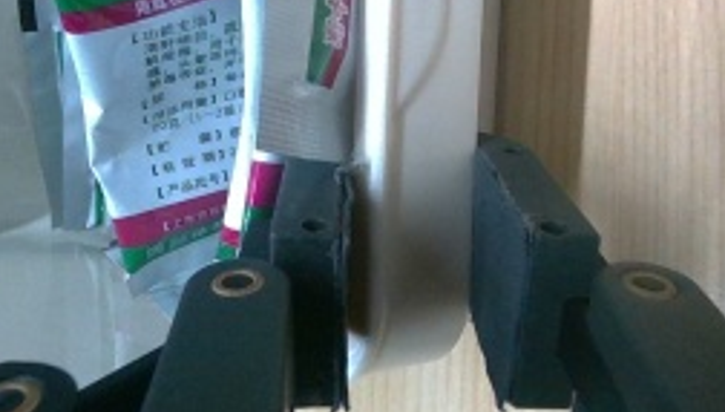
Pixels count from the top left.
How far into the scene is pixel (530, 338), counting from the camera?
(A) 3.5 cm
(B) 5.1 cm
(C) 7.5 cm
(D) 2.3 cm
(C) 7.5 cm
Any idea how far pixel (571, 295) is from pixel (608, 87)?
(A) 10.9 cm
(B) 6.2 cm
(B) 6.2 cm
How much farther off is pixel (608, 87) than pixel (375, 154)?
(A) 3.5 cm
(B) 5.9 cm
(A) 3.5 cm
